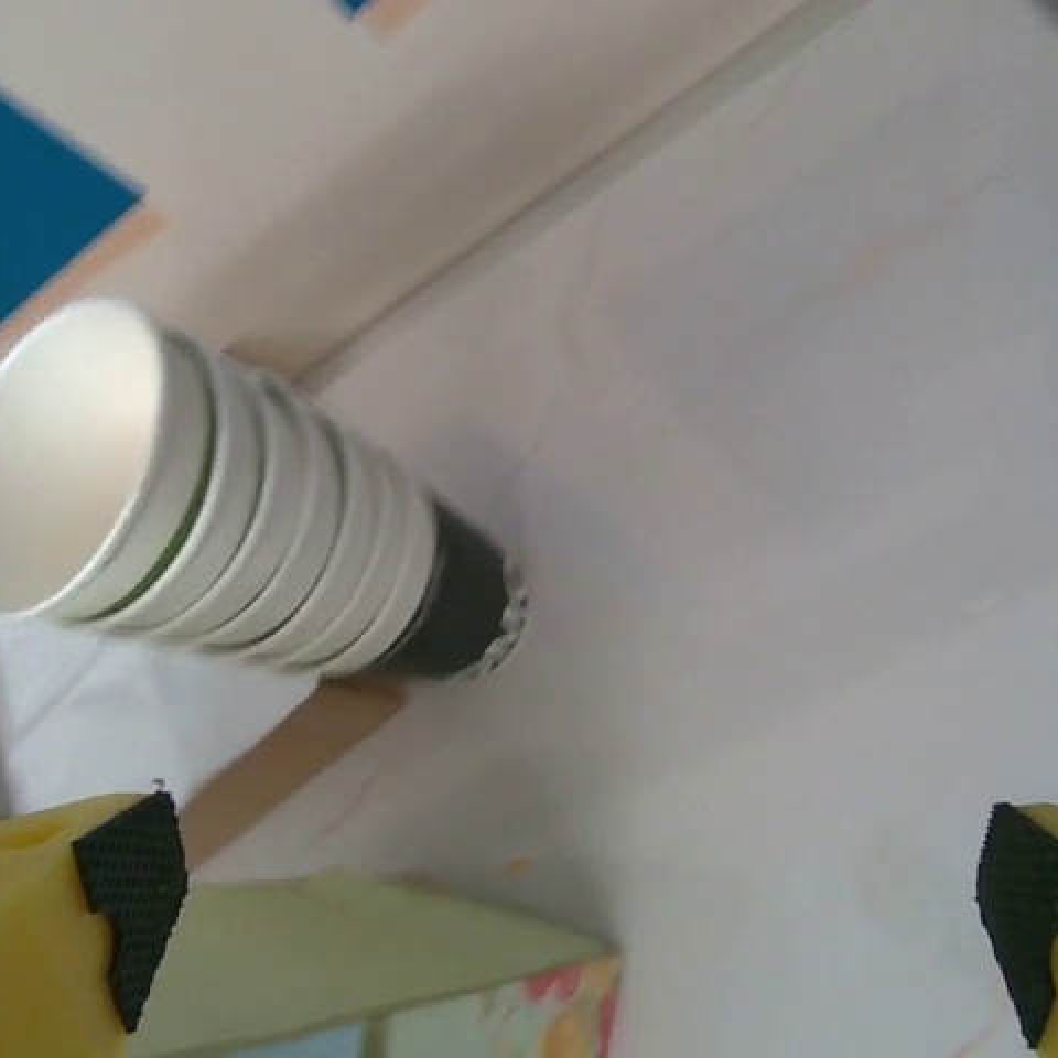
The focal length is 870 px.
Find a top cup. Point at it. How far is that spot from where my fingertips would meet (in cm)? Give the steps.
Where the fingertips would meet: pixel (581, 838), depth ≈ 9.4 cm
Top cup: pixel (80, 457), depth ≈ 25.2 cm
Forward = object depth − fingertip depth = 25.2 − 9.4 = 15.8 cm
Right of the fingertips ≈ -14.4 cm
Down from the fingertips ≈ -5.5 cm
Distance = √(forward² + right² + down²) = √(15.8² + (-14.4)² + (-5.5)²) = 22.1 cm
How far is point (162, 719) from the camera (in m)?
0.406
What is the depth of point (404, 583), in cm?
30.0
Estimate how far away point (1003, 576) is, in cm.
30.2
